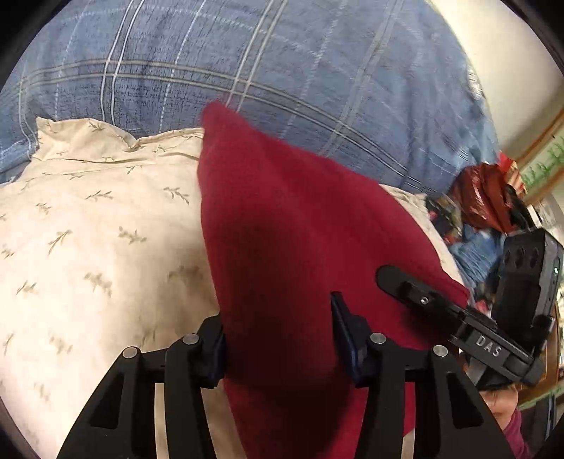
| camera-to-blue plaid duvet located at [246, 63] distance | 7.4 inches |
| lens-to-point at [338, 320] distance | 3.6 inches |
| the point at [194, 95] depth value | 7.6 inches |
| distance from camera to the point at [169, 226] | 5.8 inches |
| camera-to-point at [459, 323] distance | 4.8 inches |
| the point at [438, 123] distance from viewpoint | 13.6 inches |
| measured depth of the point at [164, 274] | 5.1 inches |
